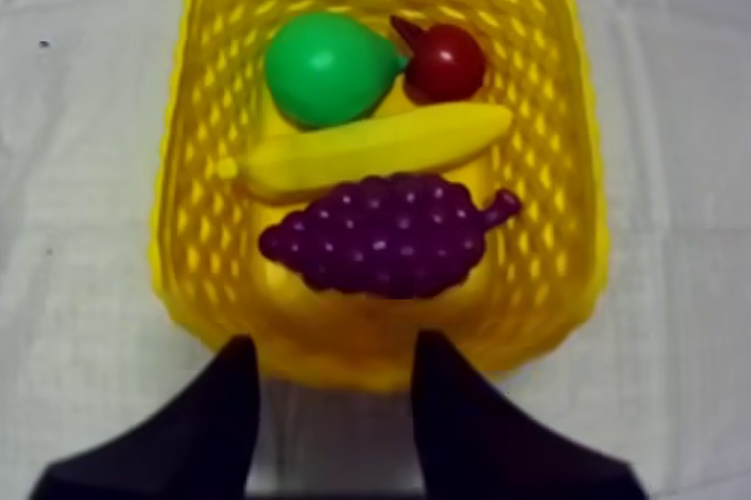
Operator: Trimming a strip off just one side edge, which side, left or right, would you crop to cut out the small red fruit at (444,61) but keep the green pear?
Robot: right
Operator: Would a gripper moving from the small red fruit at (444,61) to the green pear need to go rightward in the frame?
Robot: no
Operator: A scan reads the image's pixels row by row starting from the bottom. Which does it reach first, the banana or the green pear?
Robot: the banana
